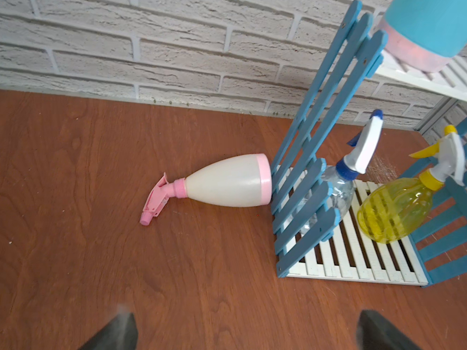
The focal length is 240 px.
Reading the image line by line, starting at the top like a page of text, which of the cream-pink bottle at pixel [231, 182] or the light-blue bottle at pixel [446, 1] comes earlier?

the light-blue bottle

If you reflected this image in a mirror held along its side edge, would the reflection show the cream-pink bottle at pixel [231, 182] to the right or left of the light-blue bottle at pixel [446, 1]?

right

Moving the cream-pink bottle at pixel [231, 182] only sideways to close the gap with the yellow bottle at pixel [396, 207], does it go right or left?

right

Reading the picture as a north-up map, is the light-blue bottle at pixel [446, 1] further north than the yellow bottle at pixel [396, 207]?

yes

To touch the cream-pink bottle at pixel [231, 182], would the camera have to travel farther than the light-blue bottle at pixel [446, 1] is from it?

yes

